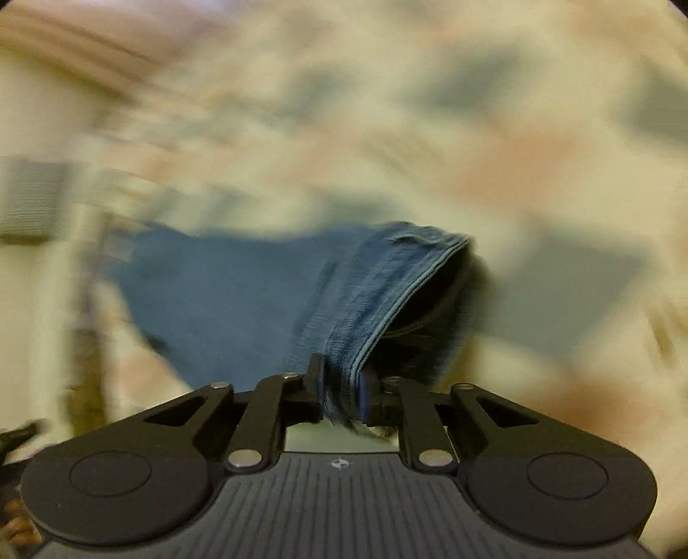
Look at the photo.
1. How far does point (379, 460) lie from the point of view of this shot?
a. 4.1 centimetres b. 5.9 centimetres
b
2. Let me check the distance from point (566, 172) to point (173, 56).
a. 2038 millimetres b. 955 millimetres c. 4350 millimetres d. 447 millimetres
a
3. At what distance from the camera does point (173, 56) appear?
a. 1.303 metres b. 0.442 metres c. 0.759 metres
a
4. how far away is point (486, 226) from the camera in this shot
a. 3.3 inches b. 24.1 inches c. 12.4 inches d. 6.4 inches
c
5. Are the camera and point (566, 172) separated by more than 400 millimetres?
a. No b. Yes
a
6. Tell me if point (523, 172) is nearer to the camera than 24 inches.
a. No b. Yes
b
